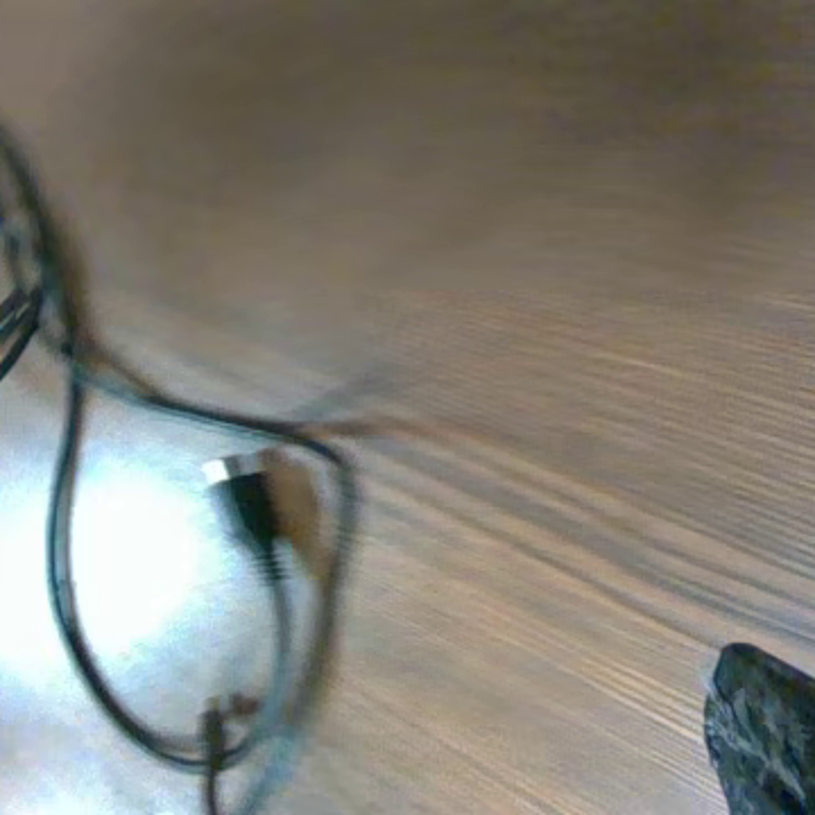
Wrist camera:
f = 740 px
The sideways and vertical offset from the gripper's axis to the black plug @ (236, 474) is 5.0 centimetres left and 7.6 centimetres down.
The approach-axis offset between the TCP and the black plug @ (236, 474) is 18.5 centimetres.
